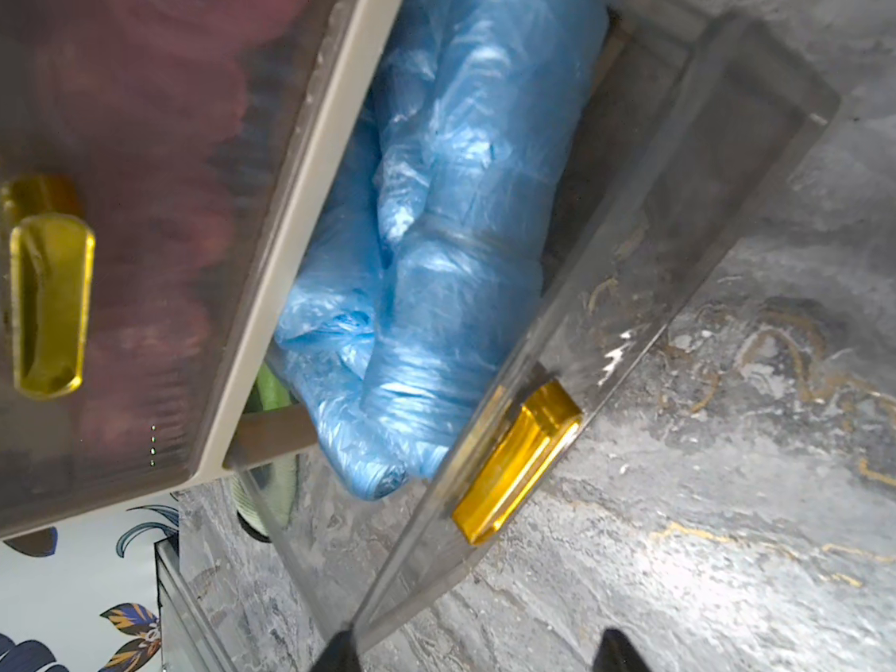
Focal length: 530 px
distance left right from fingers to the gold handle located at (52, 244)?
left 8.0 cm
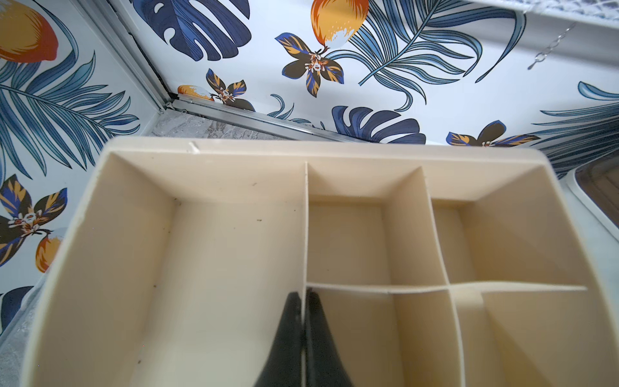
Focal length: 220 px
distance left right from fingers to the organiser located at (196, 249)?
left 6.6 cm
